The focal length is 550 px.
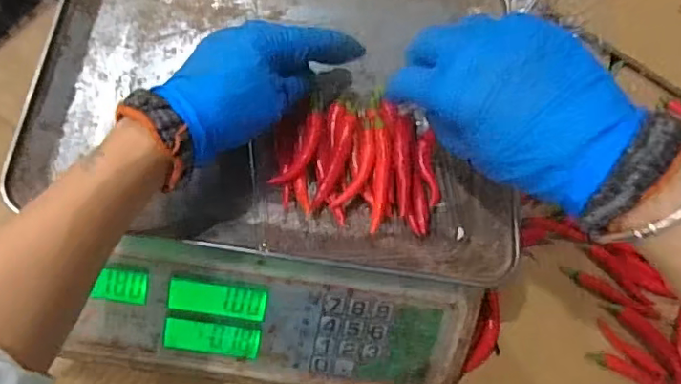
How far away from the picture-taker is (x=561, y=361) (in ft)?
1.595

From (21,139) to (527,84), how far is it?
0.300m

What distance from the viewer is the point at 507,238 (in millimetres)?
377

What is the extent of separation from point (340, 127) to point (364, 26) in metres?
0.098

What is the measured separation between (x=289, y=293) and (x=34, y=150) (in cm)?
19.5

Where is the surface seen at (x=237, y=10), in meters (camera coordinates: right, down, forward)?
(-0.079, -0.139, 0.407)

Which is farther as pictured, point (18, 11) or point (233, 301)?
point (18, 11)

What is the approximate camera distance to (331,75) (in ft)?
1.311

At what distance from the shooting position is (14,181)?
0.320 meters

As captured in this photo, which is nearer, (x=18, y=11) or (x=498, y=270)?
(x=498, y=270)

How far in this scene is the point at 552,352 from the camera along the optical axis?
489mm

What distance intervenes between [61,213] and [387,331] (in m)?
0.239

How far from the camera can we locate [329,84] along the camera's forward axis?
39.8 cm

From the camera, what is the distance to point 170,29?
1.281ft

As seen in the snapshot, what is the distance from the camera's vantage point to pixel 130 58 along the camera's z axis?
377 mm

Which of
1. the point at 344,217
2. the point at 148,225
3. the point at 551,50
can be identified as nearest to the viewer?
the point at 551,50

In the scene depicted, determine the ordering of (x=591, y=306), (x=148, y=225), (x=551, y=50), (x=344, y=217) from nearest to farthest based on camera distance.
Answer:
1. (x=551, y=50)
2. (x=148, y=225)
3. (x=344, y=217)
4. (x=591, y=306)

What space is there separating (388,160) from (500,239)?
0.088 m

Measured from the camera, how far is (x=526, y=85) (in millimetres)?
286

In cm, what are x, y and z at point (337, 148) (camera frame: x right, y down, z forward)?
(-0.3, -2.9, 36.6)

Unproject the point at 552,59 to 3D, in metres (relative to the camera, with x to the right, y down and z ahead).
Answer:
(0.104, -0.066, 0.288)

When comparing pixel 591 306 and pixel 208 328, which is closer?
pixel 208 328

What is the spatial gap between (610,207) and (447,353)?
0.613 ft
